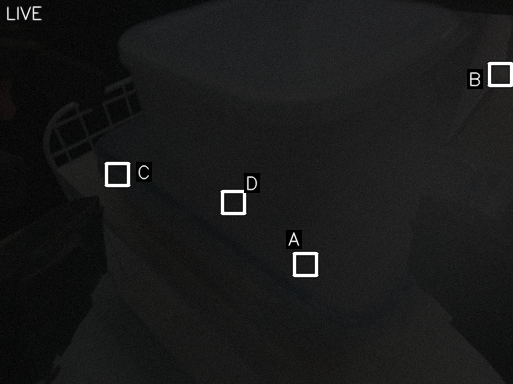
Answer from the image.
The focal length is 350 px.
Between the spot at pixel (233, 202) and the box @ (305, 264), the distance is 1.9 in.
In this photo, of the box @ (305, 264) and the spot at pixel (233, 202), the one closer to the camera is the box @ (305, 264).
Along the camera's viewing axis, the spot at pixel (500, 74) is 83.5 in out.
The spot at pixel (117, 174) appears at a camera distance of 7.7 in.
